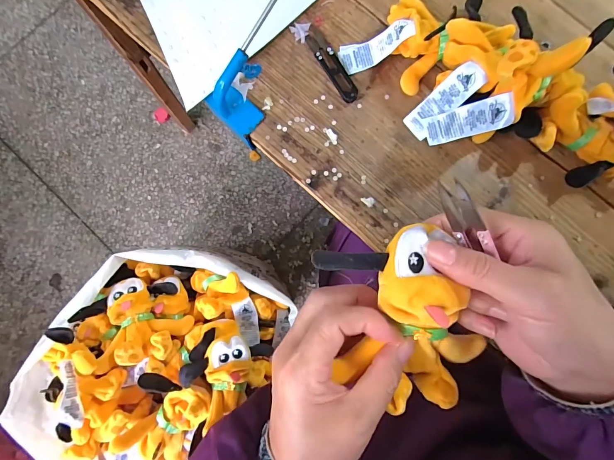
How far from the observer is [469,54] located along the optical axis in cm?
31.6

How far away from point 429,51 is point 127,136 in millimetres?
959

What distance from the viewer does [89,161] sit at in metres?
1.003

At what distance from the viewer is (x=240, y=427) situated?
238 mm

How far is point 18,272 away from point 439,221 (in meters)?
1.200

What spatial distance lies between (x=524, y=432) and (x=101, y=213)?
110.4 centimetres

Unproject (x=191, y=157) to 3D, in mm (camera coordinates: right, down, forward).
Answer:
(-358, -225, 1017)

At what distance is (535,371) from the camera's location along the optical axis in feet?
0.669

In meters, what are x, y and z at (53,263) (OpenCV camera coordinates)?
(-0.756, 0.101, 0.983)

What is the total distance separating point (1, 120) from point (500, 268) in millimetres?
1378

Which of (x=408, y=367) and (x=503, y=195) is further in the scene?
(x=503, y=195)

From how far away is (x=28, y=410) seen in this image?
0.412 metres

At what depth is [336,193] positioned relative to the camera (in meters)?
0.367

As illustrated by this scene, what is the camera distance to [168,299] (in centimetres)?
44.1

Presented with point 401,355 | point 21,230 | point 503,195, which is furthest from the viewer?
point 21,230

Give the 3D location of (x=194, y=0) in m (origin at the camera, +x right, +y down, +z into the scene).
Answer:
(-0.130, -0.265, 0.379)

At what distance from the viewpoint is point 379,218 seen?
36.4cm

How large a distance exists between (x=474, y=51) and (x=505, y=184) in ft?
0.476

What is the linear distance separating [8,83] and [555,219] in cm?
143.1

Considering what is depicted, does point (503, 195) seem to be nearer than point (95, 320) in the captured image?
Yes

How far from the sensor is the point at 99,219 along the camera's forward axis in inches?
39.20

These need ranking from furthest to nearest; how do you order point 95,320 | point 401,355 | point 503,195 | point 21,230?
point 21,230 → point 95,320 → point 503,195 → point 401,355

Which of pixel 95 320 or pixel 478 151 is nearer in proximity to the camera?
pixel 478 151
